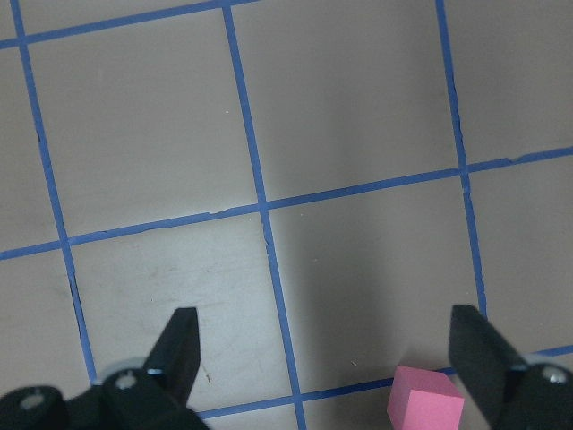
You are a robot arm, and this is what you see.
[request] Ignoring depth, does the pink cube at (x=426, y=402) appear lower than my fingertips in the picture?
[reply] yes
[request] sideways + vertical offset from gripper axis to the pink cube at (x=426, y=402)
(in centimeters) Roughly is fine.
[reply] right by 13 / down by 22
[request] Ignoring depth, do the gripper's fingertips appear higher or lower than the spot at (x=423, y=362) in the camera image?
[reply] higher
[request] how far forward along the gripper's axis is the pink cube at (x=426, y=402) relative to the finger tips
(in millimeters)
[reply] 253
